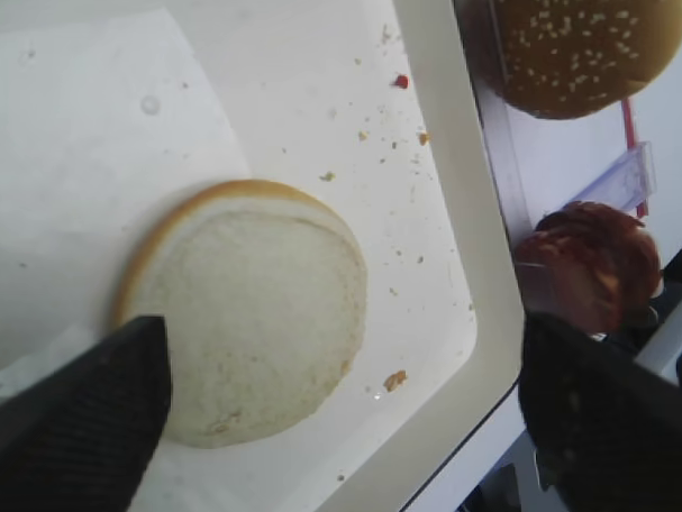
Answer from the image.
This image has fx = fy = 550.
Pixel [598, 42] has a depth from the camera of 0.201m.
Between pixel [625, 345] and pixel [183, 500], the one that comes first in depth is pixel [183, 500].
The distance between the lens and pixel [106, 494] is 0.094m.
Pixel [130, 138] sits 0.171m from the camera.
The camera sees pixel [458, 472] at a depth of 0.299m.
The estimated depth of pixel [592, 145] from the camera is 0.348m.
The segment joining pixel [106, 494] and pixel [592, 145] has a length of 0.341m.
